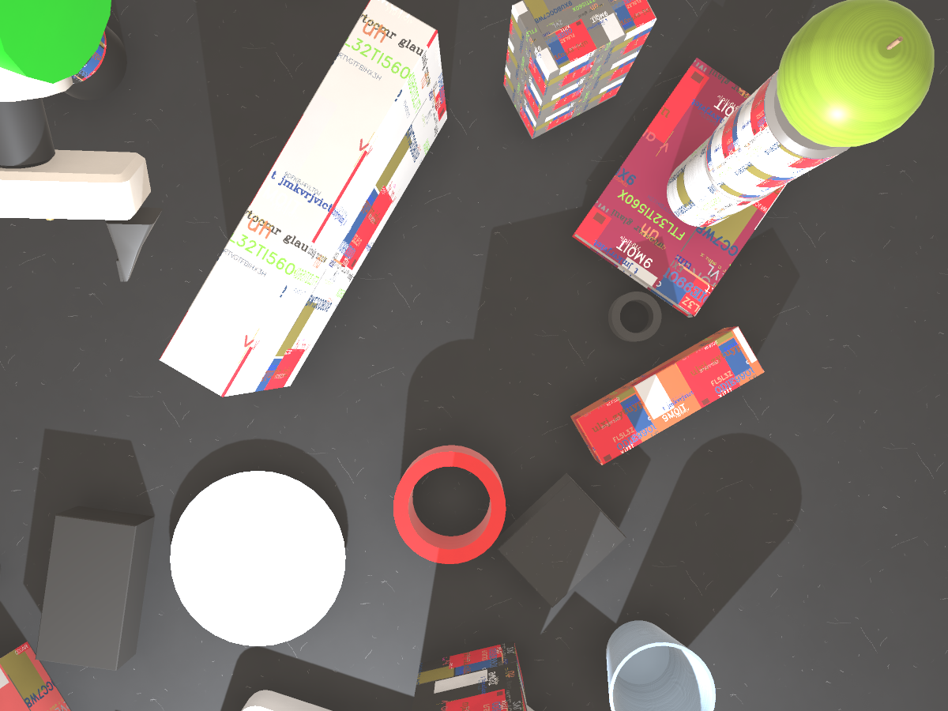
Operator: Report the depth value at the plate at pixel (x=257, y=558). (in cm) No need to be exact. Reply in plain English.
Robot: 71 cm from the camera.
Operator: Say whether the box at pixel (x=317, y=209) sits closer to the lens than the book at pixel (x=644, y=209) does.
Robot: Yes.
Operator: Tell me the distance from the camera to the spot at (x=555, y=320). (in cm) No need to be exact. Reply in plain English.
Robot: Approximately 71 cm.
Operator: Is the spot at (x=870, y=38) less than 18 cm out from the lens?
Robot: No.
